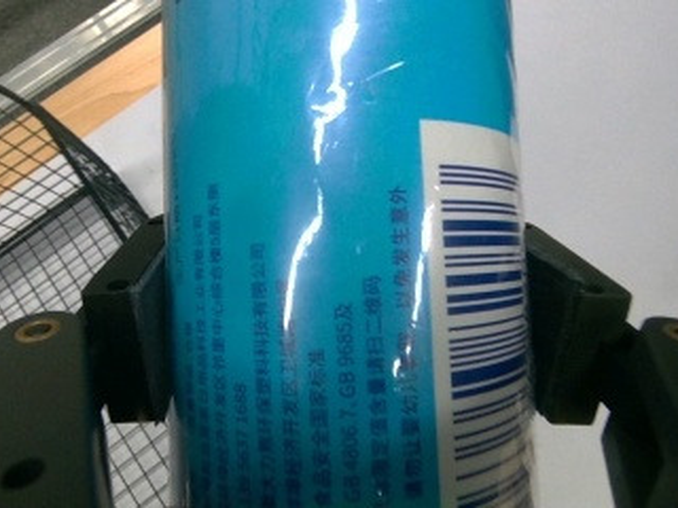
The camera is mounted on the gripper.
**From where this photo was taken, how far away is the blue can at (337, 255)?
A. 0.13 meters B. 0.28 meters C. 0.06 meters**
C

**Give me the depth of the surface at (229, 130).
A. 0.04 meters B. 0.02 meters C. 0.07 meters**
C

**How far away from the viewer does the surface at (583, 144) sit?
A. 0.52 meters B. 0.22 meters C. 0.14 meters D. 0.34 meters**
D

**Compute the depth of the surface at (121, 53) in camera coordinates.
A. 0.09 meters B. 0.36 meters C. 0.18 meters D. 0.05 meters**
B

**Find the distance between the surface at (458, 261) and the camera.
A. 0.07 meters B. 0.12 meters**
A

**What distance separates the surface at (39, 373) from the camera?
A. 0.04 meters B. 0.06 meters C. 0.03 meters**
B

